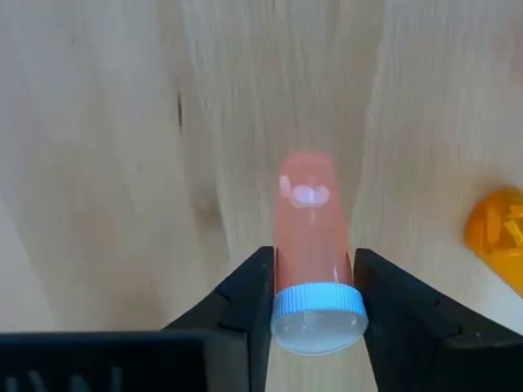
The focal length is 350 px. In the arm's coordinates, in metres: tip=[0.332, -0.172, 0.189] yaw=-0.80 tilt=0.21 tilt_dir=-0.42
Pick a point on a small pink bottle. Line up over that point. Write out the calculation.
Small pink bottle: at (312, 245)
Where the gripper would land: (315, 260)
Error right in the picture ≈ -0.004 m
Error up in the picture ≈ 0.009 m
Picture right, in the arm's axes = (cos(yaw), sin(yaw)) = (cos(-0.80), sin(-0.80)) = (0.697, -0.717)
Picture up, in the arm's axes = (-sin(yaw), cos(yaw)) = (0.717, 0.697)
Move = error right × picture right + error up × picture up = -0.004 × (0.697, -0.717) + 0.009 × (0.717, 0.697) = (0.004, 0.009) m
Target = tip + move = (0.332, -0.172) + (0.004, 0.009) = (0.336, -0.163) m
Length of the move = √(0.004² + 0.009²) = 0.010 m
Lined up before the move (within 0.02 m)? 0.010 < 0.02, so yes
